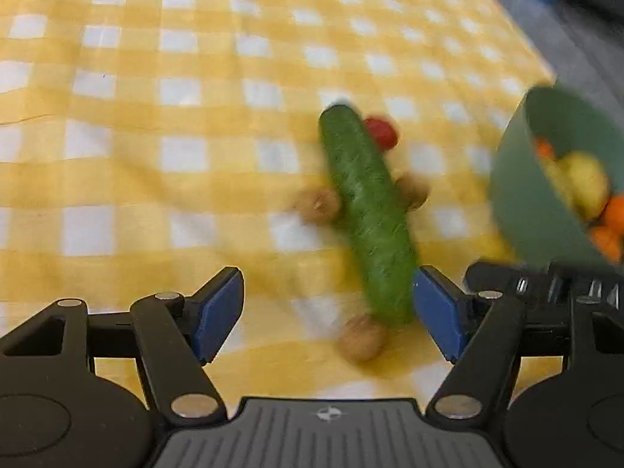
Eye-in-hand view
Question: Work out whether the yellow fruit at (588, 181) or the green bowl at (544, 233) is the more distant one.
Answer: yellow fruit

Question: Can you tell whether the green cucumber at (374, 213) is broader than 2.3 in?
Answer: No

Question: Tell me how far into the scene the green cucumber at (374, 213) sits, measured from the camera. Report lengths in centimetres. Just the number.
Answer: 25.2

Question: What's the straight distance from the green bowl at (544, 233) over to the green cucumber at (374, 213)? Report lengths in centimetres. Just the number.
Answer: 12.1

